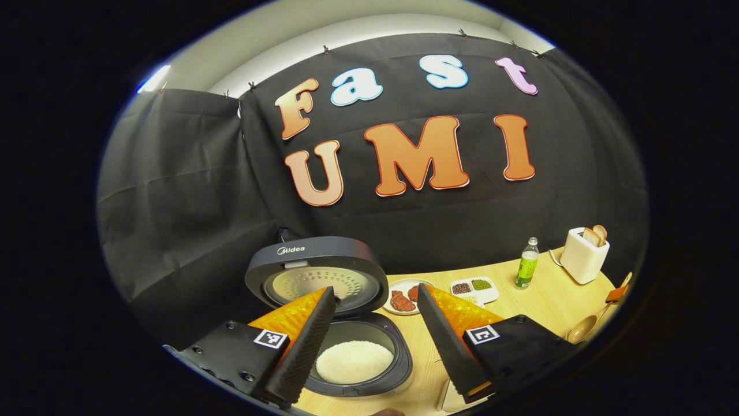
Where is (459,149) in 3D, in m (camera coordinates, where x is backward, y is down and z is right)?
(-0.562, -0.244, 0.316)

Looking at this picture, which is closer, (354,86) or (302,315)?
(302,315)

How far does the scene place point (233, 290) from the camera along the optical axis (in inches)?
23.49

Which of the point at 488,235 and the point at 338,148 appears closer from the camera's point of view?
the point at 488,235

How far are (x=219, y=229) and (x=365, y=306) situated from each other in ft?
2.48

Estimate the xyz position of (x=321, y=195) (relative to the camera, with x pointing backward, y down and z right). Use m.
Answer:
(-0.845, -0.079, -0.228)

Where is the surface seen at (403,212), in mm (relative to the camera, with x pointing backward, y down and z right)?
(-712, 9, 129)

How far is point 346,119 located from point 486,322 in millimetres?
815

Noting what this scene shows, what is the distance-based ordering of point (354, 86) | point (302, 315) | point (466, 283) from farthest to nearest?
1. point (354, 86)
2. point (466, 283)
3. point (302, 315)

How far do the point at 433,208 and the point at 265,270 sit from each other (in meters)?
0.60

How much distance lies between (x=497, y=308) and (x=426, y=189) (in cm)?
53.2

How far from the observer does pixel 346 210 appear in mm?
807

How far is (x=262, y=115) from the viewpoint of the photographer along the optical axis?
833 mm

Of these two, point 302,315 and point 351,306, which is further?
point 351,306

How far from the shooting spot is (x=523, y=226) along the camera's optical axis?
0.54 meters

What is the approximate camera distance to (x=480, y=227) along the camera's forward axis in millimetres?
615

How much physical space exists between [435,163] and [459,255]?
43.1 centimetres

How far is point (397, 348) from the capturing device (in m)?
0.23

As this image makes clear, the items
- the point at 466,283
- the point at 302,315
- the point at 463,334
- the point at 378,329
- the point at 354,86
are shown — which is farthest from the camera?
the point at 354,86

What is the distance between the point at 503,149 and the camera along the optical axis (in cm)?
50.2

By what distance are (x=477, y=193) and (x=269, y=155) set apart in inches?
42.07

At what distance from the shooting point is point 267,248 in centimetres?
21.7

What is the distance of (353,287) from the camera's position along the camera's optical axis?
0.933 feet
